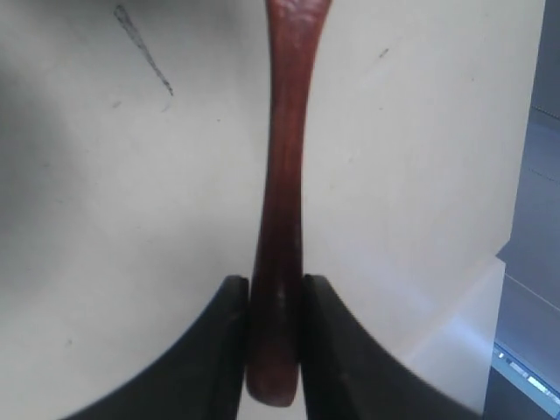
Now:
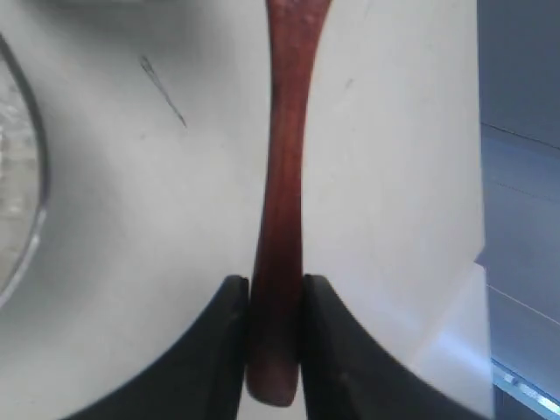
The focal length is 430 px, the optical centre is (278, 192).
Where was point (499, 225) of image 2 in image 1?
[526, 214]
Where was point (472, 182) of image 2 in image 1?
[508, 174]
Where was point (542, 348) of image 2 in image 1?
[549, 339]
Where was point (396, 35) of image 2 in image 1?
out of view
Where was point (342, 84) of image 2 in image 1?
[374, 55]
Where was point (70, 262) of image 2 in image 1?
[23, 248]
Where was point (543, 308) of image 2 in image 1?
[558, 301]
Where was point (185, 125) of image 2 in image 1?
[172, 93]
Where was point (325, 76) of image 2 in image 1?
[353, 44]
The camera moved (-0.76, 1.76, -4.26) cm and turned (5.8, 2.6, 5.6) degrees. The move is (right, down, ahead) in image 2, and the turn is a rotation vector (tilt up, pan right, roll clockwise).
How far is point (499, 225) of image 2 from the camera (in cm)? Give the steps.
Same point in image 1: (526, 214)
Lens distortion: small
With the camera's turn undone = (526, 214) rotated by (-5.8, -2.6, -5.6) degrees = (505, 234)
Shift in y = 234 − 225 = 9 px, too small to triangulate
Estimated depth ≈ 104.6 cm
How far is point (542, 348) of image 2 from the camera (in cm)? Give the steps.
Same point in image 1: (549, 339)
Lens distortion: small
With the camera's turn undone = (549, 339) rotated by (-5.8, -2.6, -5.6) degrees = (547, 357)
Shift in y = 357 − 348 = 9 px, too small to triangulate
Estimated depth ≈ 152.4 cm
